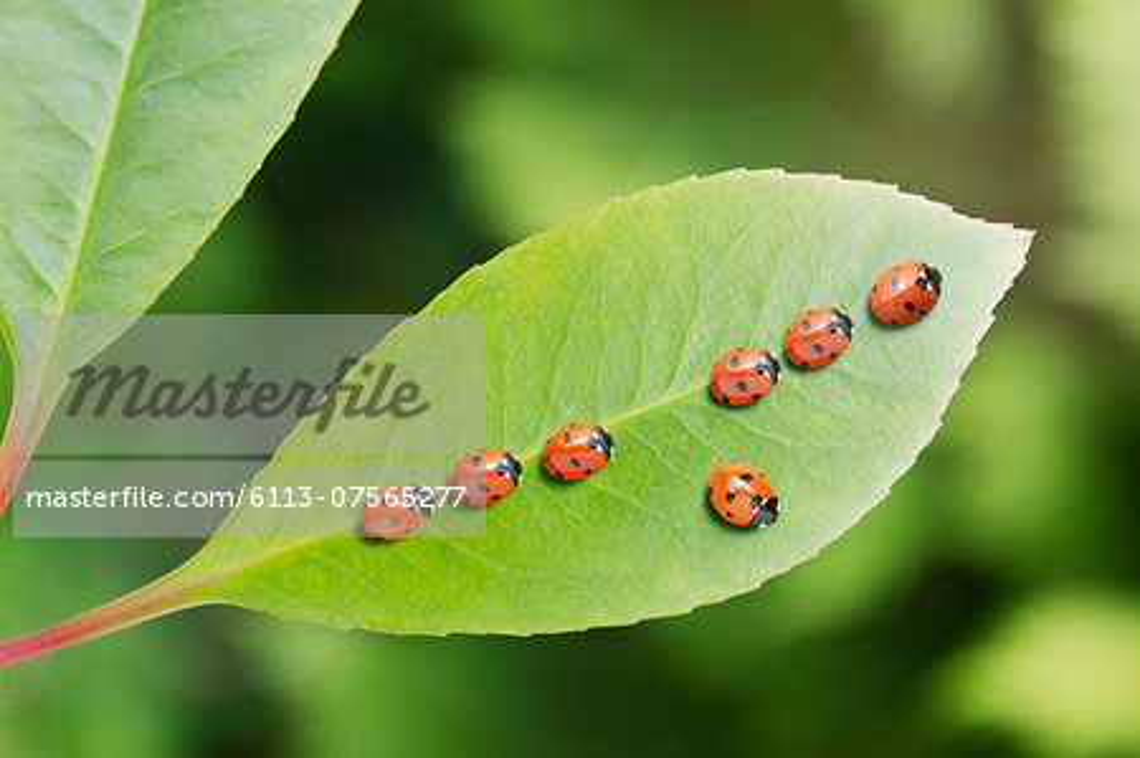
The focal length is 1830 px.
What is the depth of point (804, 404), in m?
0.176
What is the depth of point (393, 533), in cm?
17.3
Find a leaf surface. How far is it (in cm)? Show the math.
Position in the image: (659, 409)
Opposite edges: (211, 599), (1001, 226)
Size in the image = √((1001 − 211)² + (599 − 226)²) = 874 px
Physical size ≈ 8.3 cm
Distance = focal length × physical size / size in the image = 1830 × 8.3 / 874 = 17.4 cm
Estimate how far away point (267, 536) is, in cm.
17.1
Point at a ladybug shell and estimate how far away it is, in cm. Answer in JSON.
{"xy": [578, 452], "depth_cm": 17.4}
